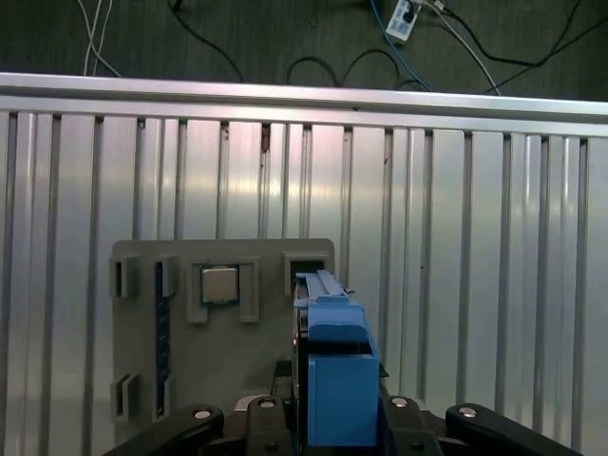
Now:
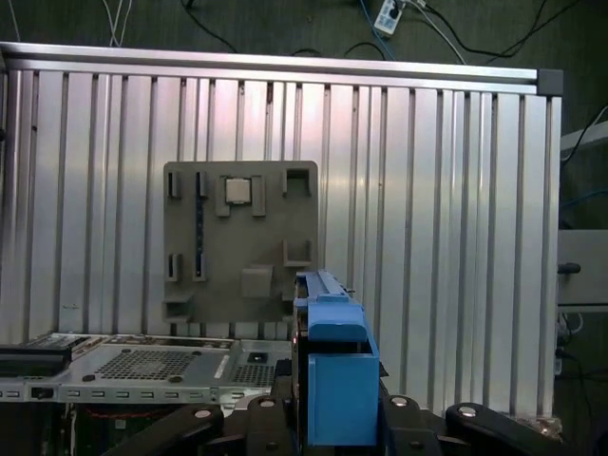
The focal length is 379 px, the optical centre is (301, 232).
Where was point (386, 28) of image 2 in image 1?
[399, 33]
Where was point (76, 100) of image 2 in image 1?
out of view
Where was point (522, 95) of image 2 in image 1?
out of view
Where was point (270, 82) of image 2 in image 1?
[266, 123]
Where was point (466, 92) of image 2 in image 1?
[544, 135]
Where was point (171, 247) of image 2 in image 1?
[122, 368]
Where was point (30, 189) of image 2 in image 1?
out of view
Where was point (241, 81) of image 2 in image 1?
[225, 121]
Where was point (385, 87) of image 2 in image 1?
[429, 130]
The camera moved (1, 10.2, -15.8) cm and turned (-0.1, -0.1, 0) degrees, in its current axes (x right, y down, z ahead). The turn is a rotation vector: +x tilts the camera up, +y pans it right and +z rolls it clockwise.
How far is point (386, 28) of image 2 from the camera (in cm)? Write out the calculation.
Match in image 1: (399, 33)
Lens distortion: small
Corrected for the turn = (399, 33) rotated by (0.1, 0.1, 0) degrees = (400, 32)
Disparity in x = 400 - 386 = 14 px
Pixels from centre = 400 - 301 = 99 px
Depth = (focal length × move right - pixels from centre × move ahead) / disparity = (379 × 1 - 99 × (-15.8)) / 14 = (379 - (-1564.2)) / 14 = 1943.2 / 14 = 138.8 cm
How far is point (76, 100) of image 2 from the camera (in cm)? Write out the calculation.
Match in image 1: out of view, so can't triangulate
Estimated depth ≈ 51.2 cm
